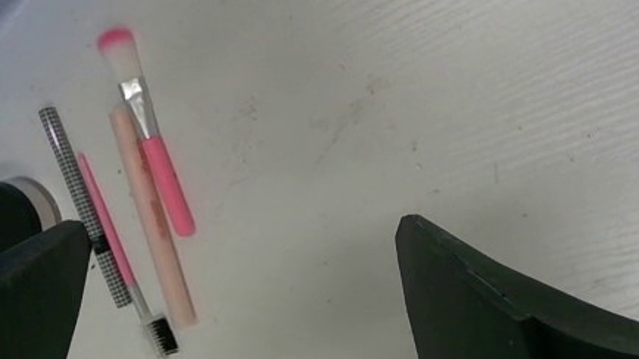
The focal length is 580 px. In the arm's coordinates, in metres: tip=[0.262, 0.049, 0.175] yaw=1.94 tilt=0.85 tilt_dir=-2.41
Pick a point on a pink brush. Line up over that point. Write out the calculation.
Pink brush: at (117, 44)
Going straight down, the gripper lands at: (369, 162)
Error right in the image ≈ -0.141 m
Error up in the image ≈ 0.064 m
Image right, in the arm's axes = (cos(yaw), sin(yaw)) = (cos(1.94), sin(1.94)) = (-0.361, 0.933)
Image up, in the arm's axes = (-sin(yaw), cos(yaw)) = (-0.933, -0.361)
Move = error right × image right + error up × image up = -0.141 × (-0.361, 0.933) + 0.064 × (-0.933, -0.361) = (-0.009, -0.155) m
Target = tip + move = (0.262, 0.049) + (-0.009, -0.155) = (0.253, -0.106) m
Distance to move = √((-0.009)² + (-0.155)²) = 0.155 m
Lined up to begin with (within 0.02 m)? 0.155 ≥ 0.02, so no
